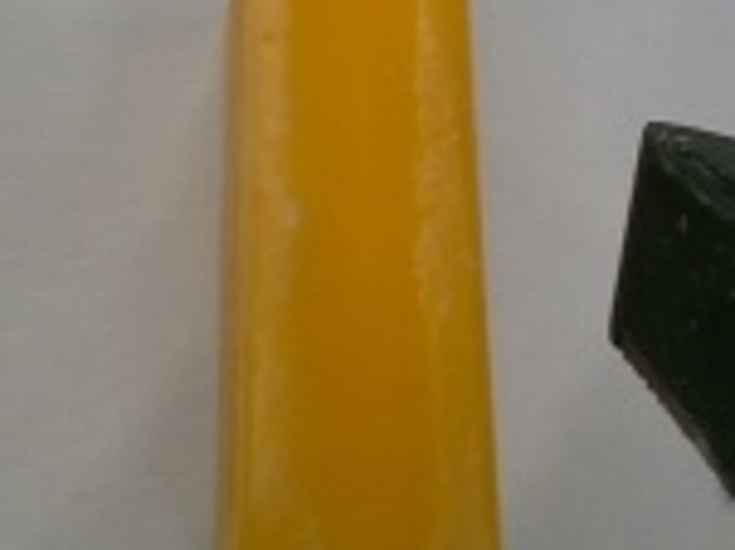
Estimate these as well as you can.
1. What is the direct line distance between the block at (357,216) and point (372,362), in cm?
1.7
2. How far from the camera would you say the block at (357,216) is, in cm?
12.6
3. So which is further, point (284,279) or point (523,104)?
point (523,104)
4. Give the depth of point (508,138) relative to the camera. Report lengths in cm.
21.0
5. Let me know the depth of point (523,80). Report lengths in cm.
21.3
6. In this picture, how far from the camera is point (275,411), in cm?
11.9
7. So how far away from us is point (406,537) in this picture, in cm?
12.0
